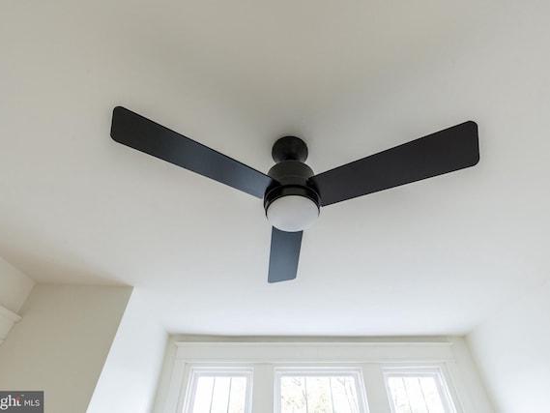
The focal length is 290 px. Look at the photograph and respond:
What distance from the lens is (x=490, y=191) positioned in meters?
1.32

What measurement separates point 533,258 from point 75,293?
298 centimetres

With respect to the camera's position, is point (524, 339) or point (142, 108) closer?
point (142, 108)

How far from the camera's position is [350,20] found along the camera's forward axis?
2.78 feet

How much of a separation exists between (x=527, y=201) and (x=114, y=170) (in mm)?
1931

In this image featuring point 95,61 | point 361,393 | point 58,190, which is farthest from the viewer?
point 361,393

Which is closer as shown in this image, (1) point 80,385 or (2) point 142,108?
(2) point 142,108

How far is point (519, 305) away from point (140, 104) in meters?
2.82

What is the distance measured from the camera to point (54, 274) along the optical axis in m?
1.97

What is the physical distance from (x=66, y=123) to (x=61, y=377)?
1.48 meters

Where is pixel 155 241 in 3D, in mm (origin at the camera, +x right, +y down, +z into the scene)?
(-668, 195, 1652)

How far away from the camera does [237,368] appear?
263 centimetres

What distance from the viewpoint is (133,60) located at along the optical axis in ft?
3.14

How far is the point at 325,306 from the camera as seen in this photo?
224cm

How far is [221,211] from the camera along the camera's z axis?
4.80 feet

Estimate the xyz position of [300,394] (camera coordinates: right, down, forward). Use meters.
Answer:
(0.22, 1.64, 2.53)

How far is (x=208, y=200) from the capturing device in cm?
140

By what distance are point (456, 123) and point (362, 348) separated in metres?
2.31

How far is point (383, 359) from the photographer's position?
8.65 ft

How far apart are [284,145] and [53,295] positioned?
1977 millimetres

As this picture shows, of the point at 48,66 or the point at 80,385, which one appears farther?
the point at 80,385

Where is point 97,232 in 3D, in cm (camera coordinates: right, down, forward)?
(-96, 14, 161)

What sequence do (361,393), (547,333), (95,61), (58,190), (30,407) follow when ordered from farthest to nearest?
(361,393), (547,333), (30,407), (58,190), (95,61)
